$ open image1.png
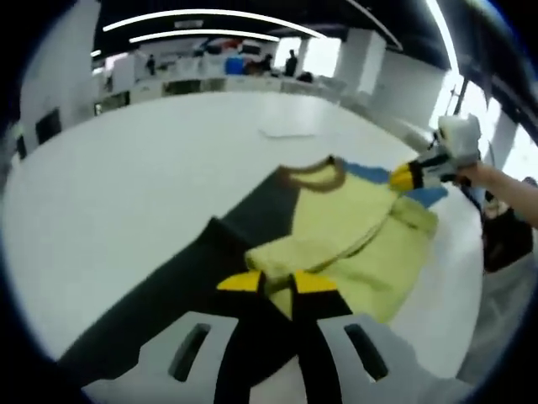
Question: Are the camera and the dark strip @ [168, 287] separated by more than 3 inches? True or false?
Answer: True

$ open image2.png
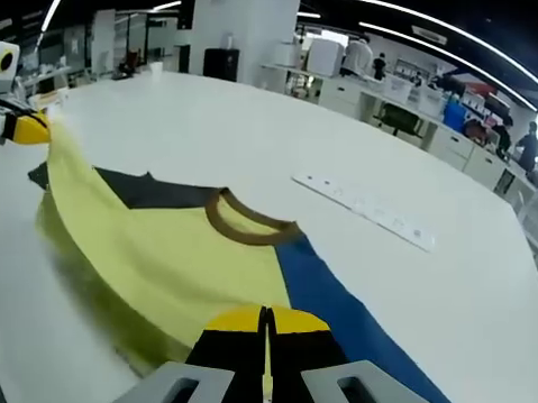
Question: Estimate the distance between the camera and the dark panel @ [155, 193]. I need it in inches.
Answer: 13.6 inches

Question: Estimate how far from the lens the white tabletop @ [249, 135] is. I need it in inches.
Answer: 22.8 inches

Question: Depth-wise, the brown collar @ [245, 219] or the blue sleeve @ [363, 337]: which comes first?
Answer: The blue sleeve

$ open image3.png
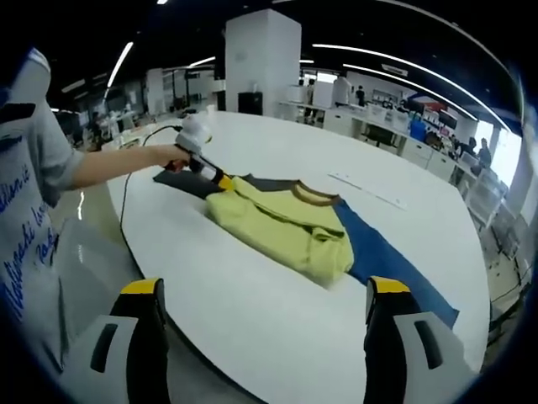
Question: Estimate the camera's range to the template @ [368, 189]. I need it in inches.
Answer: 20.0 inches

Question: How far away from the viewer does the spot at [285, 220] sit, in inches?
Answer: 15.0 inches

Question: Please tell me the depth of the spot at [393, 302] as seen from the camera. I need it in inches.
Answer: 2.4 inches

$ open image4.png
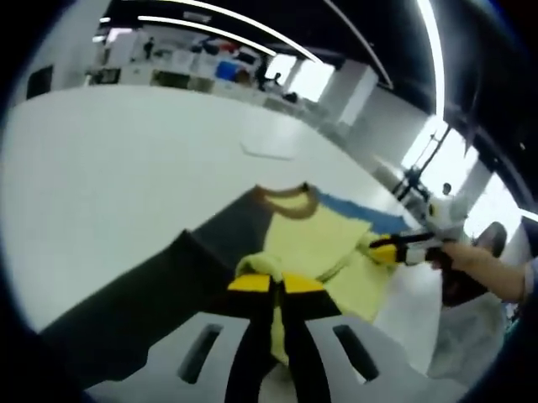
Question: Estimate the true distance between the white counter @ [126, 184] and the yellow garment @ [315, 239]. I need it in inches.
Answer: 10.4 inches

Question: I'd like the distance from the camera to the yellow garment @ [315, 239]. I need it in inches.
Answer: 9.5 inches

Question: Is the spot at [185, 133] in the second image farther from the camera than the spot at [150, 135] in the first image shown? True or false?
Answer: True

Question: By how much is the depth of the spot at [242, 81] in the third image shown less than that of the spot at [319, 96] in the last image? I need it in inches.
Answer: 75.3 inches

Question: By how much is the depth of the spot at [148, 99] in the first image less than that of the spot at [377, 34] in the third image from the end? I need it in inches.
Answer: 135.4 inches

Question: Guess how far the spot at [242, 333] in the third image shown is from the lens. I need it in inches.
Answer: 7.9 inches

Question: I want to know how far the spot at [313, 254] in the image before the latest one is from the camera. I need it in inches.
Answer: 11.9 inches

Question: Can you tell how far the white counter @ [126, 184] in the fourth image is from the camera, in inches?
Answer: 6.5 inches

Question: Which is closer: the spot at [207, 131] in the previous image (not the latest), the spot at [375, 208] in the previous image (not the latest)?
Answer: The spot at [207, 131] in the previous image (not the latest)

